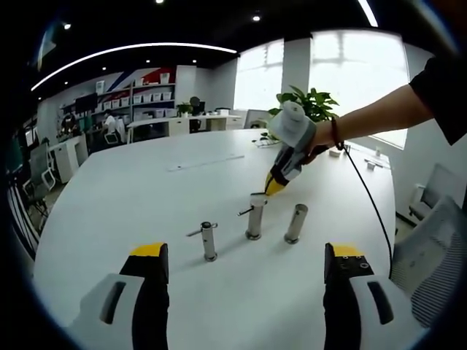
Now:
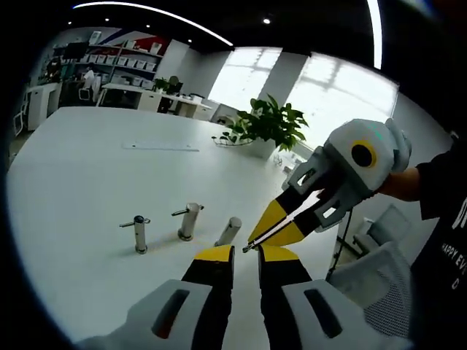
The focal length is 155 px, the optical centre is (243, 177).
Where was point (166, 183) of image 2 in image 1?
[221, 191]
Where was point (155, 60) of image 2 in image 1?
[169, 88]
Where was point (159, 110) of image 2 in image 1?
[191, 132]
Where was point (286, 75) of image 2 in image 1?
[298, 63]
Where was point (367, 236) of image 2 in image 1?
[421, 203]
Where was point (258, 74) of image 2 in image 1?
[272, 71]
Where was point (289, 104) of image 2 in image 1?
[313, 89]
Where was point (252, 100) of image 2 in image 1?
[277, 95]
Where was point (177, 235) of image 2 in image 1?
[245, 236]
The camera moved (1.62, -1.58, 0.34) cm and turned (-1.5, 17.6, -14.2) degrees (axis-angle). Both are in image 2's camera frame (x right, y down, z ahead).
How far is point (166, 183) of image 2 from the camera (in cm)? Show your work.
Same point in image 1: (221, 191)
Lens distortion: too large to triangulate
Depth ≈ 31.6 cm
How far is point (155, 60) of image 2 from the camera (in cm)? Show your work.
Same point in image 1: (169, 88)
Lens distortion: too large to triangulate
Depth ≈ 321.2 cm
